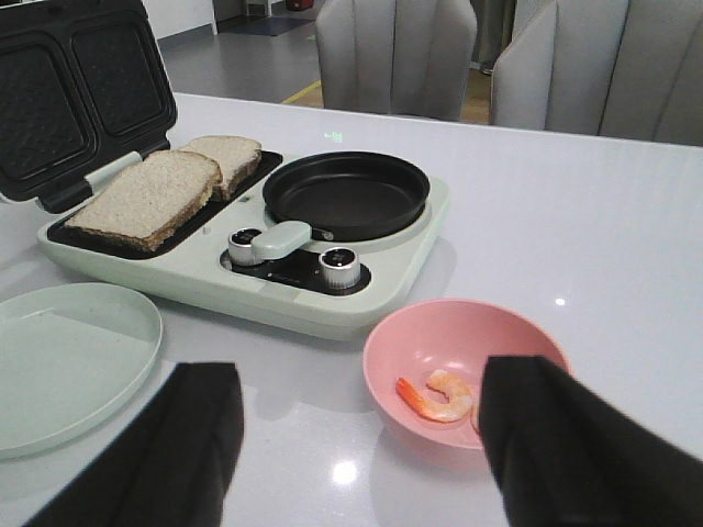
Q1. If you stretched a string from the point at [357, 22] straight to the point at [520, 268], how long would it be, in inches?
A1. 54.4 inches

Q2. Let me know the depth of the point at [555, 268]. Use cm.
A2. 54.1 centimetres

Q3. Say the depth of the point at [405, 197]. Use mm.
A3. 556 millimetres

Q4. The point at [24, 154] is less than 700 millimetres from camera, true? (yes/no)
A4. yes

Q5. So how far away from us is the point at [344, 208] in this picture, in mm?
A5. 543 millimetres

